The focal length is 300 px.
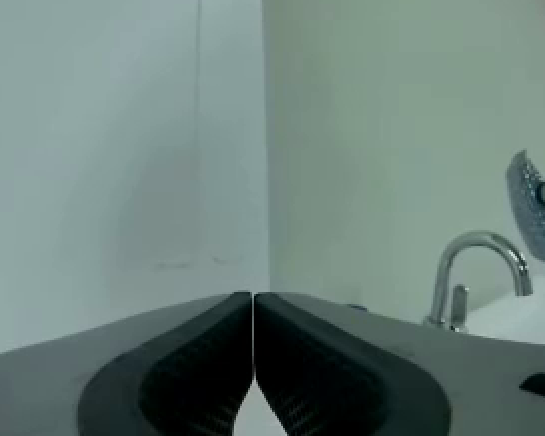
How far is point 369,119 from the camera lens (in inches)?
24.35

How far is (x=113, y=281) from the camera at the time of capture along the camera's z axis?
0.376m

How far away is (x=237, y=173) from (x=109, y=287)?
232 mm

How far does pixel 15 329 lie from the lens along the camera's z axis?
342mm

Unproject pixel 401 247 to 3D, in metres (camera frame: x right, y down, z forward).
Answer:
(0.289, 0.071, 0.673)

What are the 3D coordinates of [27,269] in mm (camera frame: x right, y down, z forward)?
(-322, 84, 339)

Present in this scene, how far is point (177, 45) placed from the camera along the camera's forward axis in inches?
13.99

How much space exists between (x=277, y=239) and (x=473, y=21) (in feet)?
2.839

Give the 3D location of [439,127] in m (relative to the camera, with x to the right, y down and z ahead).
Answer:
(0.416, -0.207, 0.677)

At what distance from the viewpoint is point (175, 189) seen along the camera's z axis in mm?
384

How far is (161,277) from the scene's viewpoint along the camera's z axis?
1.293ft

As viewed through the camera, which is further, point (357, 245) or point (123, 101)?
point (357, 245)

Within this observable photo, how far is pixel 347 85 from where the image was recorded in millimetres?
596

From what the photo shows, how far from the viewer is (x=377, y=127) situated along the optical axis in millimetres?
626

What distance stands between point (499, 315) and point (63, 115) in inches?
35.79

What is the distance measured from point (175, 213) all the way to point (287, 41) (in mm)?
422

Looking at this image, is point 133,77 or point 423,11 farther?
point 423,11

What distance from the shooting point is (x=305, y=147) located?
58.4cm

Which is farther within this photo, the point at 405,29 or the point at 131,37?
the point at 405,29

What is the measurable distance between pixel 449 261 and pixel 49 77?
63.5 centimetres

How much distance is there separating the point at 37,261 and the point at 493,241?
60.9cm
